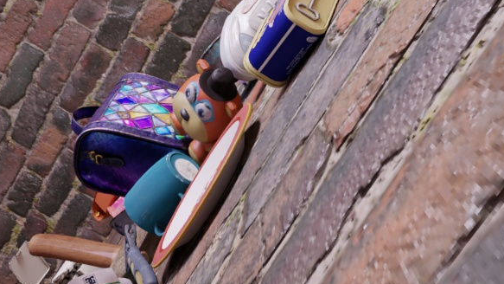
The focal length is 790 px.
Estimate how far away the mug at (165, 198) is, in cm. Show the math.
Edges: (181, 151), (138, 226)
True span ~ 12.2 cm
Span in pixels = sqrt((181 - 138)**2 + (226 - 151)**2) = 86 px
Distance from the camera = focal length * true span / span in pixels = 790 * 12.2 / 86 = 112.1 cm
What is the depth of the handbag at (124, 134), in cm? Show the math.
Edges: (125, 74), (125, 195)
True span ~ 20.0 cm
Span in pixels = 195 - 74 = 121 px
Distance from the camera = focal length * true span / span in pixels = 790 * 20.0 / 121 = 130.6 cm
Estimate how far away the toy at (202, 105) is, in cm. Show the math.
Edges: (198, 59), (202, 162)
True span ~ 14.6 cm
Span in pixels = sqrt((202 - 198)**2 + (162 - 59)**2) = 103 px
Distance from the camera = focal length * true span / span in pixels = 790 * 14.6 / 103 = 112.0 cm
